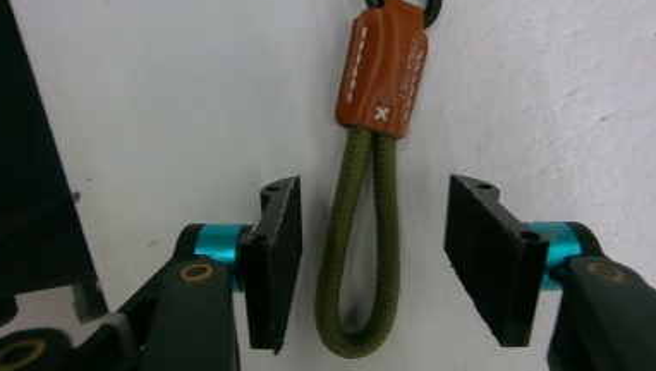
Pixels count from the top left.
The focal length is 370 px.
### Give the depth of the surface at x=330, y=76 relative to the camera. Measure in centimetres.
11.9 cm

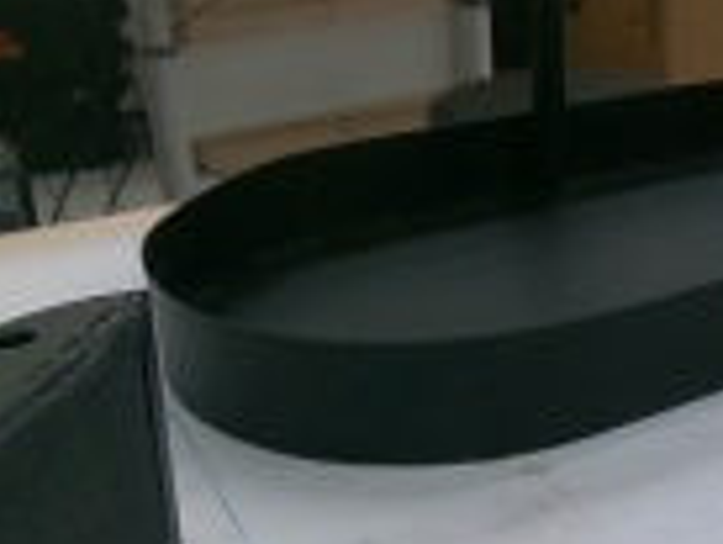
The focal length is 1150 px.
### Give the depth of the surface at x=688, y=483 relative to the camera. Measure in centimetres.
23.4 cm

